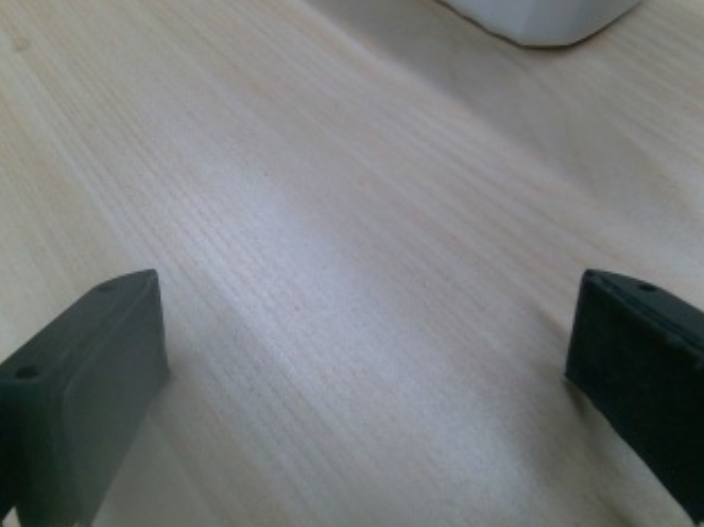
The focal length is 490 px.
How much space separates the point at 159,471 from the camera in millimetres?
91

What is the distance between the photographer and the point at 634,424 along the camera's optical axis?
7.3 cm

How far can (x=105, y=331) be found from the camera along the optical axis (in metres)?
0.07

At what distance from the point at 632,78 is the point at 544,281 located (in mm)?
75

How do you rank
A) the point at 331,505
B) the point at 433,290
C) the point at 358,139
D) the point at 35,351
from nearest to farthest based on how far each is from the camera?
the point at 35,351 < the point at 331,505 < the point at 433,290 < the point at 358,139

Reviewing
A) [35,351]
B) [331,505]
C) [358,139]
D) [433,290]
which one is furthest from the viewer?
[358,139]

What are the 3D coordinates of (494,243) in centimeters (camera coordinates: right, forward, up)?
(3.3, 11.7, 0.5)

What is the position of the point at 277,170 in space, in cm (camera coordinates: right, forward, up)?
(-1.9, 12.6, 2.4)

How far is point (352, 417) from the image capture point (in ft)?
0.32

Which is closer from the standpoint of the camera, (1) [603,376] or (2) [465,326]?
(1) [603,376]

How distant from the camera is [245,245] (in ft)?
0.38

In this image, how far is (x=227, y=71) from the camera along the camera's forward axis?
143mm

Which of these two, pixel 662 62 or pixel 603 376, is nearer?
pixel 603 376

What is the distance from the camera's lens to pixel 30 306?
0.348ft

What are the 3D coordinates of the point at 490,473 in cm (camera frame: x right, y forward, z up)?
(2.6, 9.3, -3.9)

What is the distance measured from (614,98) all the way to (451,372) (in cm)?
9.4

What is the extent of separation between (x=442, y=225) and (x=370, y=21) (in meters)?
0.08

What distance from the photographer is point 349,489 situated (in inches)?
3.58

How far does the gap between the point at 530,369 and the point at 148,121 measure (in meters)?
0.12

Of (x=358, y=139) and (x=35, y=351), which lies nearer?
(x=35, y=351)

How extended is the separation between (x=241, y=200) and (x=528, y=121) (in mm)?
80

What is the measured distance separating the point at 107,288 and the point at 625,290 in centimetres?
8.2

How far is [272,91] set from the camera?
139mm
